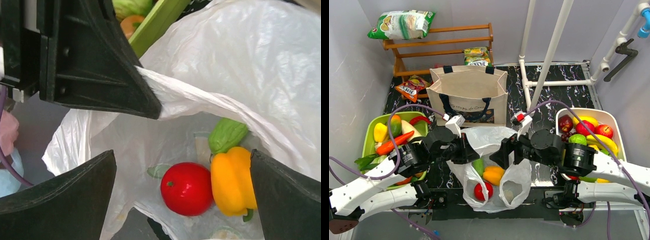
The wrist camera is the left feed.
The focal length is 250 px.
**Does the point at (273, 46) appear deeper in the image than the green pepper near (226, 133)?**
No

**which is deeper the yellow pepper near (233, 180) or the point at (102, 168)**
The yellow pepper near (233, 180), it's more distant.

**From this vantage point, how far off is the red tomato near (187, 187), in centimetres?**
Approximately 34.2 centimetres.

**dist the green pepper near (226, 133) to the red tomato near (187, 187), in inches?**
~3.6 inches

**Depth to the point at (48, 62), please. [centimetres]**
It's 17.2 centimetres away.

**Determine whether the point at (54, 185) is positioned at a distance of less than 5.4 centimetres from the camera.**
No

